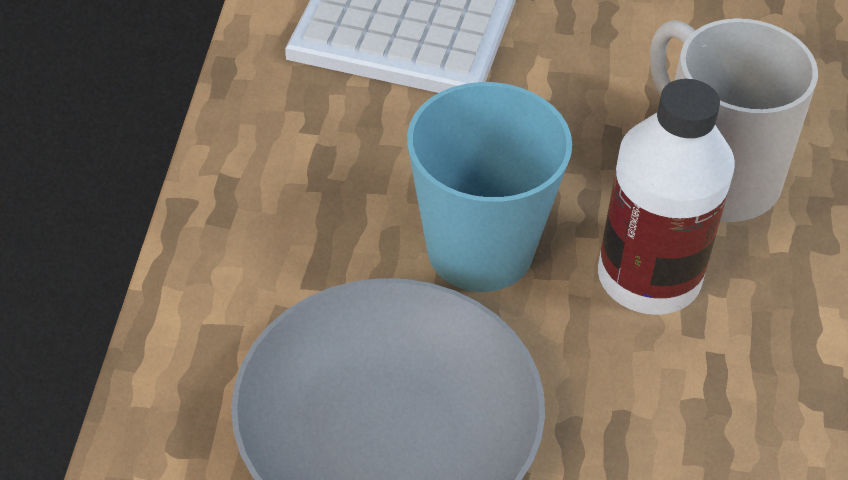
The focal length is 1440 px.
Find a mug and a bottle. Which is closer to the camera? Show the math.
Mug: at (749, 81), depth ≈ 87.0 cm
Bottle: at (666, 202), depth ≈ 74.2 cm
Compare the depths: 74.2 < 87.0
Answer: bottle
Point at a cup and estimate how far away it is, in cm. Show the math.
Location: (486, 161)
Edge pixels: (440, 275), (510, 85)
Size in pixels = √((510 - 440)² + (275 - 85)²) = 202 px
Actual size ≈ 11.5 cm
Distance from the camera = focal length × actual size / size in pixels = 1440 × 11.5 / 202 = 82.0 cm
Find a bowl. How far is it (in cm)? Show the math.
Location: (388, 389)
Edge pixels: (236, 379), (539, 379)
Size in pixels = 539 - 236 = 303 px
Actual size ≈ 15.7 cm
Distance from the camera = focal length × actual size / size in pixels = 1440 × 15.7 / 303 = 74.6 cm
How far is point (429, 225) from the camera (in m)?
0.792
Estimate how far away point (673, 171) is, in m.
0.735
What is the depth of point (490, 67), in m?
0.937
